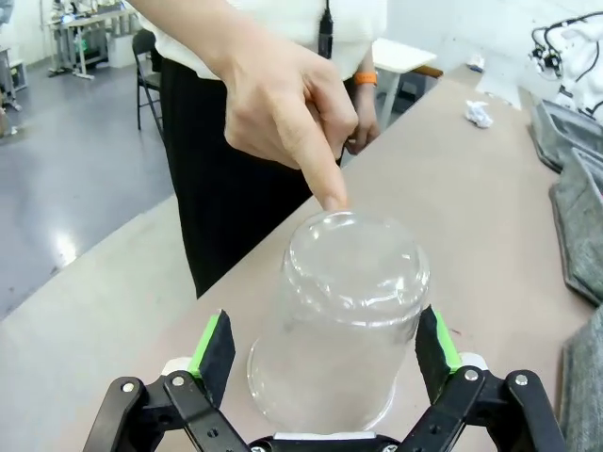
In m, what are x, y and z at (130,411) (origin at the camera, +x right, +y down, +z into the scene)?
(-0.049, 0.050, 0.077)

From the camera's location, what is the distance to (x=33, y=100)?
2.734 m

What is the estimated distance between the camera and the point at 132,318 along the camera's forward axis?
112.2 centimetres

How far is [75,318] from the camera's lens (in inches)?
42.21

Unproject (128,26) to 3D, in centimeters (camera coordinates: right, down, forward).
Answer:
(-240.3, -277.4, 358.6)

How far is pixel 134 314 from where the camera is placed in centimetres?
113.9

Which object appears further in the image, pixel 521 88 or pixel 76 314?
pixel 521 88

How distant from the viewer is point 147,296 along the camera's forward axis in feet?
3.968

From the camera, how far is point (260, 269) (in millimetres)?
257

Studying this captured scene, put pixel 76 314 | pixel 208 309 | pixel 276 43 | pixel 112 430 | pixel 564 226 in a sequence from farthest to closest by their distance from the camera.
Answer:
pixel 76 314
pixel 564 226
pixel 208 309
pixel 276 43
pixel 112 430

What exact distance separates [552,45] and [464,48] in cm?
180.6

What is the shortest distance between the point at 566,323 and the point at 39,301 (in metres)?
1.612

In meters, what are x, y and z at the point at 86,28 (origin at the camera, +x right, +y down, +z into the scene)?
(-2.926, -2.702, 3.274)

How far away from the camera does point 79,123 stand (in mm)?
2310

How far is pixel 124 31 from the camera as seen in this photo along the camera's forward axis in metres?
3.599

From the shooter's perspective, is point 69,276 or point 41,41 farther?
point 41,41

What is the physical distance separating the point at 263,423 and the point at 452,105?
713mm

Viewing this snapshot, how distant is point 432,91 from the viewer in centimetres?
72.1

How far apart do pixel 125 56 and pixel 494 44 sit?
4.260 m

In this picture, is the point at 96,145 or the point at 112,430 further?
the point at 96,145

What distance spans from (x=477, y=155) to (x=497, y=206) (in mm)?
141

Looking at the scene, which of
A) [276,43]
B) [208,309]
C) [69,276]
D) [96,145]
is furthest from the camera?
[96,145]

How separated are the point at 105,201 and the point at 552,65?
7.833 feet
